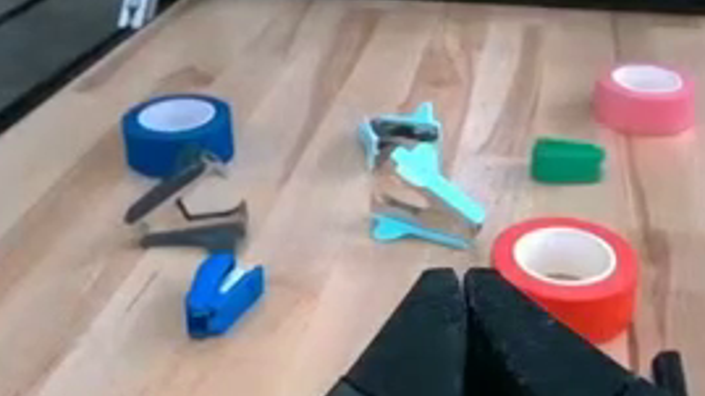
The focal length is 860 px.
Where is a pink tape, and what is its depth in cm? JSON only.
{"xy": [643, 95], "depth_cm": 50.9}
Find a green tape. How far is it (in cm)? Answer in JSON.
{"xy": [567, 161], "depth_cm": 46.1}
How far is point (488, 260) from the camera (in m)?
0.400
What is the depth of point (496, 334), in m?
0.086
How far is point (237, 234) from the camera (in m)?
0.414
